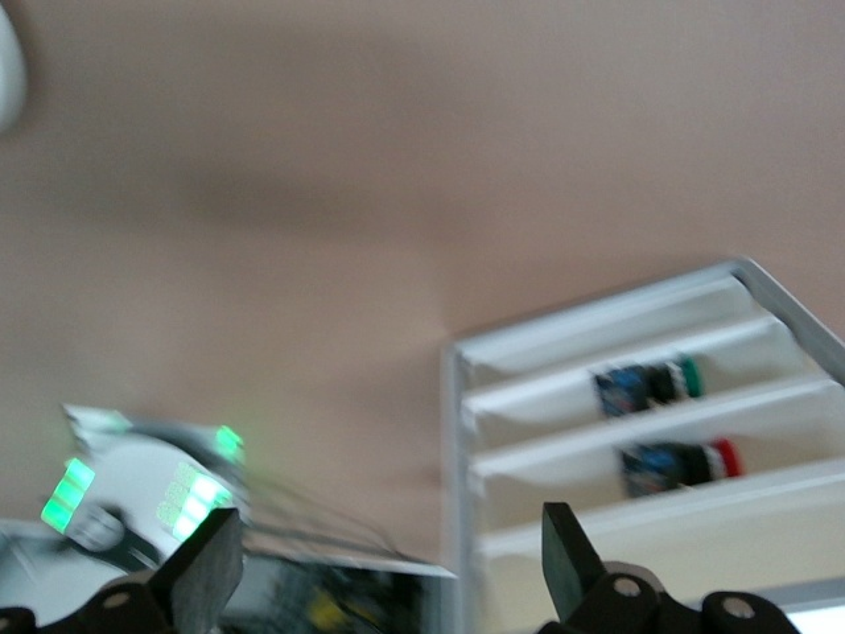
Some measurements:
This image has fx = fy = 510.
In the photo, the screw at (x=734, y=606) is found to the right of the gripper.
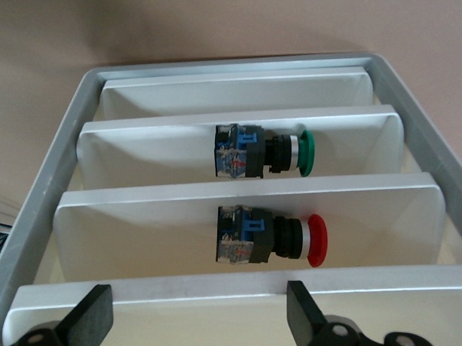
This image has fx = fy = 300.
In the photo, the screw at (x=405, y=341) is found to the right of the gripper.
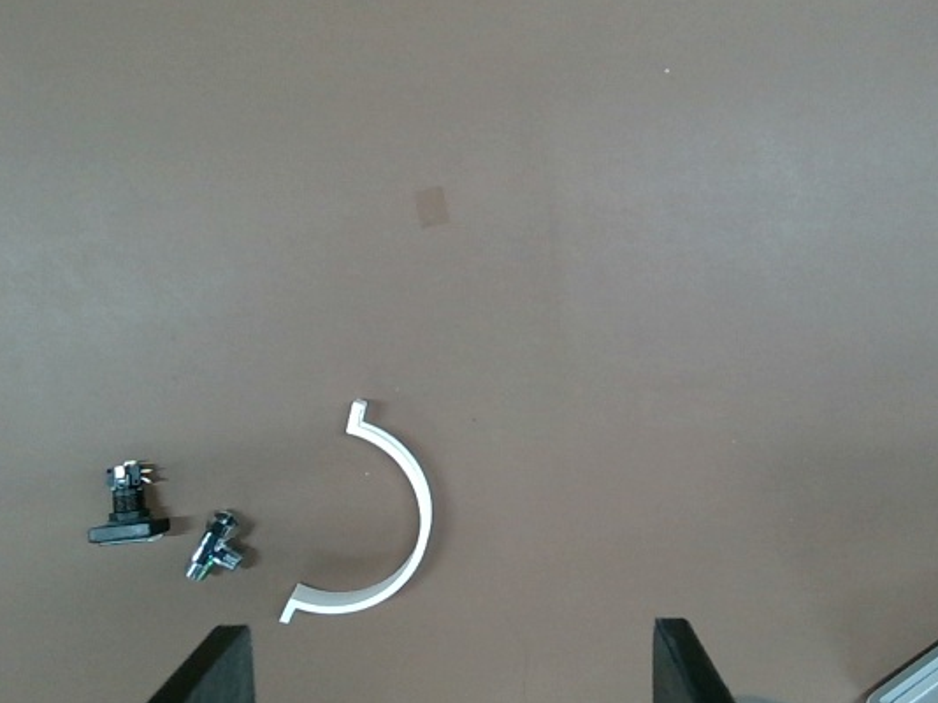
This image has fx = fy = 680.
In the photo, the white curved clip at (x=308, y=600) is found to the left of the gripper.
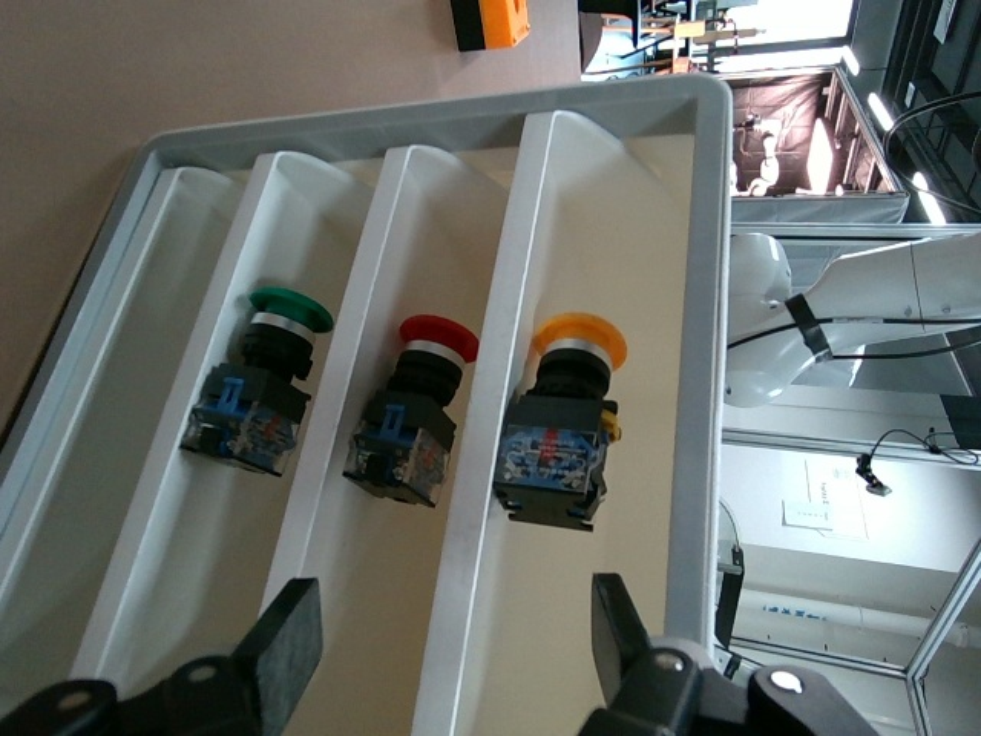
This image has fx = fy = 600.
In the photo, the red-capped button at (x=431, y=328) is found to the left of the gripper.
